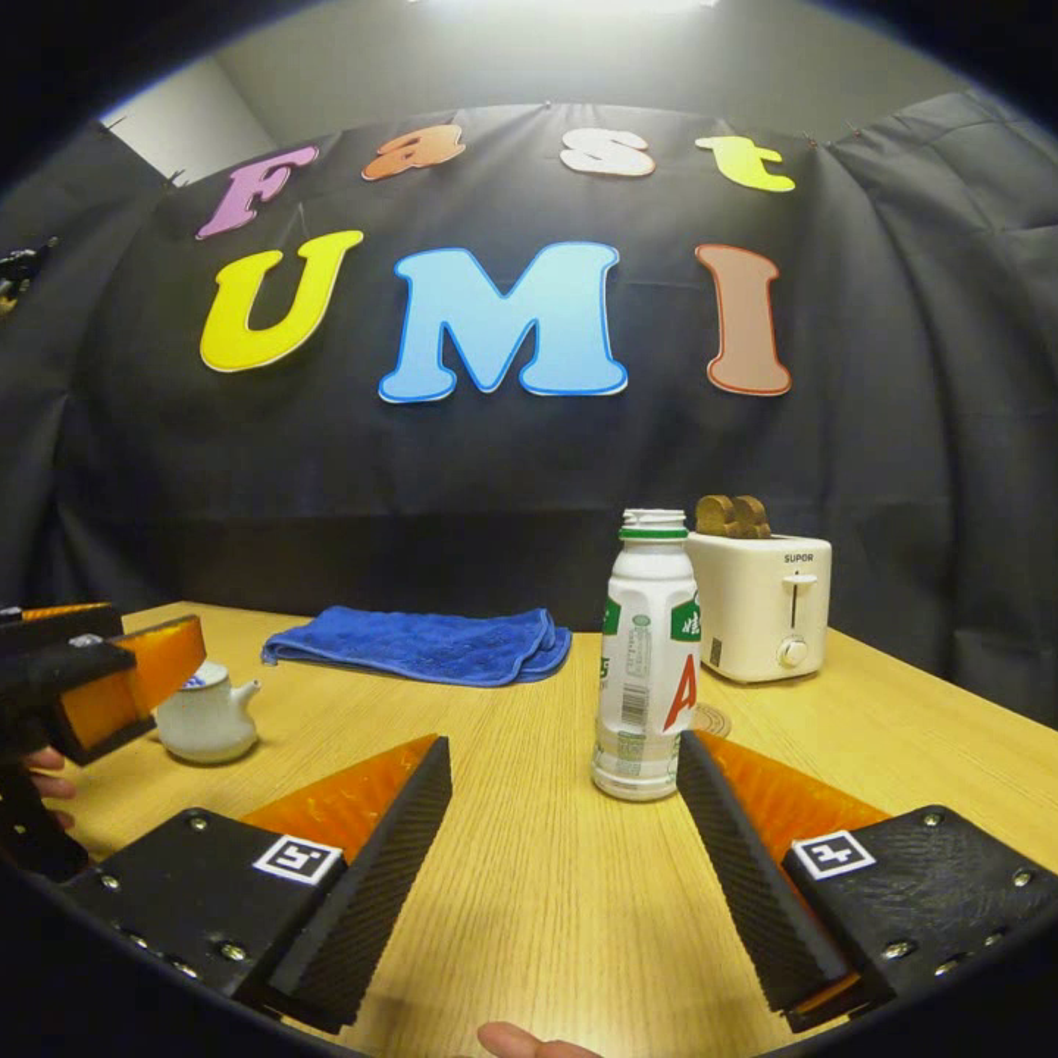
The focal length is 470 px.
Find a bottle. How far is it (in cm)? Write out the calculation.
Position in the image: (647, 666)
Edges: (602, 651), (699, 658)
Apparent size = √((699 − 602)² + (658 − 651)²) = 97 px
True size ≈ 5.4 cm
Depth = focal length × true size / apparent size = 470 × 5.4 / 97 = 26.2 cm
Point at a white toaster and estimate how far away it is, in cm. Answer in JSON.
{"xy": [764, 578], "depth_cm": 41.4}
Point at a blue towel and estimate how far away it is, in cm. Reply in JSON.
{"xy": [437, 648], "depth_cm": 47.3}
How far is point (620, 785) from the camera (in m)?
0.25
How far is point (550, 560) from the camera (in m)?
0.64
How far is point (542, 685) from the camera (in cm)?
46.0
